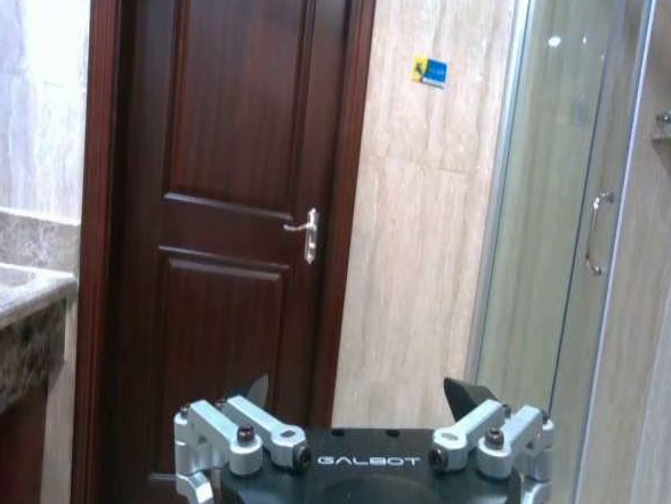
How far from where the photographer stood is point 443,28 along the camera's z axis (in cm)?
125.8

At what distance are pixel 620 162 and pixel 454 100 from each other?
532mm

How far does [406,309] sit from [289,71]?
0.74 m

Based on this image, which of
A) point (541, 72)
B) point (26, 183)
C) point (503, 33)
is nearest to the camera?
point (26, 183)

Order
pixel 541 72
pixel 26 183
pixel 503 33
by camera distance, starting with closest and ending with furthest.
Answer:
pixel 26 183, pixel 541 72, pixel 503 33

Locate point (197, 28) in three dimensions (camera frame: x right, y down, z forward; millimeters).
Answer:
(-446, -546, 1211)

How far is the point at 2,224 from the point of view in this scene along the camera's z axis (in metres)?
1.06

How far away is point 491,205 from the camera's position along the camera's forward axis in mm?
1315

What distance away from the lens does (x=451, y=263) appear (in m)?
1.31

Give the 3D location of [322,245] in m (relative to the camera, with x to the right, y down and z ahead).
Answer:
(-0.044, -0.018, 1.312)

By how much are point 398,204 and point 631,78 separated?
65.7 cm

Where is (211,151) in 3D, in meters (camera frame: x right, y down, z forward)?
(-0.411, -0.251, 1.238)

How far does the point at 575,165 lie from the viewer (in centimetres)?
99.9

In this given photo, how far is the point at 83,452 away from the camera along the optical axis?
3.684 ft

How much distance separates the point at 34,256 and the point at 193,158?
49.9cm

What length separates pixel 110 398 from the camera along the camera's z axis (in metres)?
1.20

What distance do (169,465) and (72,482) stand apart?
0.28 m

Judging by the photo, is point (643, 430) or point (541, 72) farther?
point (643, 430)

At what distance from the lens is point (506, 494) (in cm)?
11.8

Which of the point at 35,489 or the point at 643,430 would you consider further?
the point at 643,430

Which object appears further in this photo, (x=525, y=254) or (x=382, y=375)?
(x=382, y=375)

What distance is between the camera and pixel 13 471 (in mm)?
975

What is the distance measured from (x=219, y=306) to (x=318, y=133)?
569 mm
